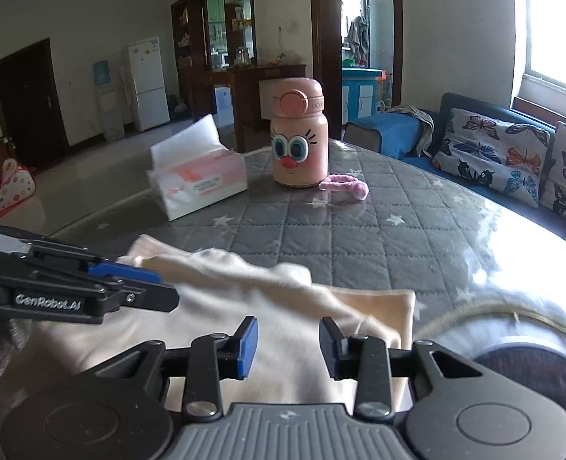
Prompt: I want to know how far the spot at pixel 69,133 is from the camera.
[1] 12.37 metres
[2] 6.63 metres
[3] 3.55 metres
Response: [3] 3.55 metres

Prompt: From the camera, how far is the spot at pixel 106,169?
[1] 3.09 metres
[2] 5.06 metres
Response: [1] 3.09 metres

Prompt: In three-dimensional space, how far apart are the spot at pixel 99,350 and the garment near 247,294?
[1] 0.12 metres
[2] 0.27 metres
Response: [1] 0.12 metres

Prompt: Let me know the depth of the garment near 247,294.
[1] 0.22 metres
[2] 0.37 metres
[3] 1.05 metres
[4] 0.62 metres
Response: [1] 0.22 metres

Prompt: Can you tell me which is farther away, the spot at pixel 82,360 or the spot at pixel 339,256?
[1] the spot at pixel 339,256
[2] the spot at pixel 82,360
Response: [1] the spot at pixel 339,256

